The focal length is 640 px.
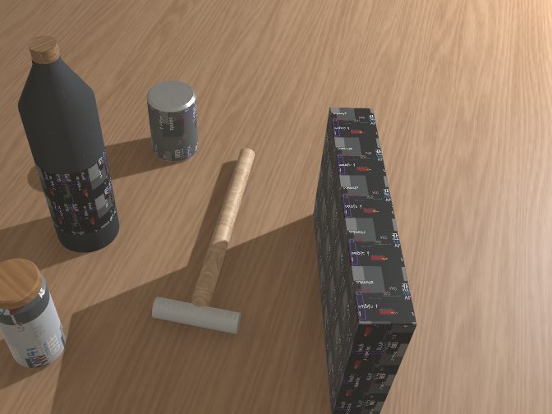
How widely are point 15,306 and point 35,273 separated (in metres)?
0.04

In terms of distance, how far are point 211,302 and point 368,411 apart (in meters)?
0.24

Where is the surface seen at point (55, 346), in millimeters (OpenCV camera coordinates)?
(-262, 166, 753)

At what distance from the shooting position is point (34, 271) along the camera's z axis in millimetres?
686

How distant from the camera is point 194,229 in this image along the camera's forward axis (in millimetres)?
924

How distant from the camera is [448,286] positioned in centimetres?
88.4

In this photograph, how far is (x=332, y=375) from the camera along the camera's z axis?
0.75 meters

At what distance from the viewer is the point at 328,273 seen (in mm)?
788

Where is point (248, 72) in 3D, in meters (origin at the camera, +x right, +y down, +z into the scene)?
(-0.051, -0.249, 1.183)

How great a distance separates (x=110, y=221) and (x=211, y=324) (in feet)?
0.69

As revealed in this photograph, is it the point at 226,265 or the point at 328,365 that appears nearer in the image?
the point at 328,365

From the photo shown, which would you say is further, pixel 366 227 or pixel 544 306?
pixel 544 306

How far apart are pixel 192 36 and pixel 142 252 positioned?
0.54 meters

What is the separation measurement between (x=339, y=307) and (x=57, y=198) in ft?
1.25

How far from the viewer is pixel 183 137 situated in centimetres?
97.8

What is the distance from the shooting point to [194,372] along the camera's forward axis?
774 millimetres

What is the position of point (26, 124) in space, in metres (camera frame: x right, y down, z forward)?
(-0.286, -0.095, 0.724)

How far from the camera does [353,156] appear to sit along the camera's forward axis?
0.75 m

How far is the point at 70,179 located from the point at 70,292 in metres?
0.16

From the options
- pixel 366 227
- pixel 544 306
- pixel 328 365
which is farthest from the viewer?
pixel 544 306

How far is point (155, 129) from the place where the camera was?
3.182 feet

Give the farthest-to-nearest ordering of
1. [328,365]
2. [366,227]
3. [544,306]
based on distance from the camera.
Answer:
1. [544,306]
2. [328,365]
3. [366,227]
